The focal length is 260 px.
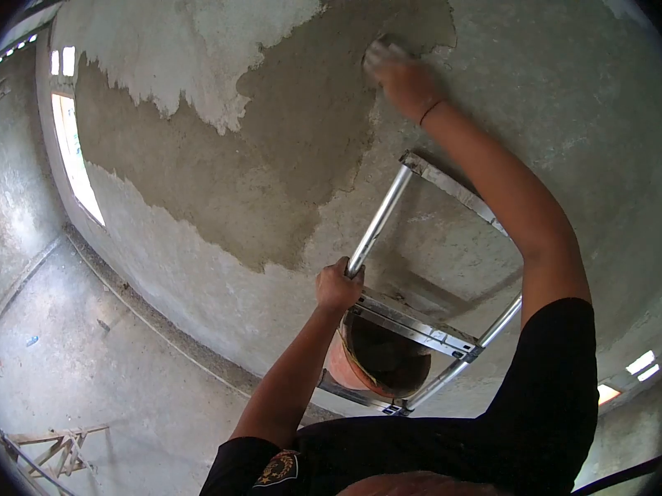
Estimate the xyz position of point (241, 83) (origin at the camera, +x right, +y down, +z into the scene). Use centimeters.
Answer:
(-19.6, -35.9, 44.7)

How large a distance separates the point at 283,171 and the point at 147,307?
105.37 inches

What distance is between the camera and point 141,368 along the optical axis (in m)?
1.890

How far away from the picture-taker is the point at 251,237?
0.796 metres

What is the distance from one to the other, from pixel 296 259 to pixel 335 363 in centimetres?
33.9

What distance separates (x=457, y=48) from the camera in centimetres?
27.2

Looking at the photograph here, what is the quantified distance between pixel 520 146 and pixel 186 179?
913 millimetres

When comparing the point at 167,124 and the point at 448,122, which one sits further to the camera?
the point at 167,124

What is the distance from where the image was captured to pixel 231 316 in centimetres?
136.8

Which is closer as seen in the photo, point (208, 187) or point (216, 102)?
point (216, 102)

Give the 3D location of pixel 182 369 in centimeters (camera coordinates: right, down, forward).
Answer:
(-153.0, 124.6, 207.6)

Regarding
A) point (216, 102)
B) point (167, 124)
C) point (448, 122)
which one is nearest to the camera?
point (448, 122)

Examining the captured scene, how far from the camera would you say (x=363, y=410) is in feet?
8.271

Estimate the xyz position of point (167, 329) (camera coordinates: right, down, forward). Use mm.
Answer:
(-1717, 858, 2168)

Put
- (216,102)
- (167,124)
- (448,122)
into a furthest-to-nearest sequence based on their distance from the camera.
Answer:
(167,124) → (216,102) → (448,122)

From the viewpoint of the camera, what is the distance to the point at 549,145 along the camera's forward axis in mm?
301

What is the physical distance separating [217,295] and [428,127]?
1.266 metres

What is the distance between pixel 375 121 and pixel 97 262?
3.696 metres

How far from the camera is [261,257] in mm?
852

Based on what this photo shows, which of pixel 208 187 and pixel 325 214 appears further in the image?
pixel 208 187

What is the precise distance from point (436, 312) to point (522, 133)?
0.574 m

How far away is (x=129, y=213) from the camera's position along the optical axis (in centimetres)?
111.3

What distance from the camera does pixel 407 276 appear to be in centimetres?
66.4
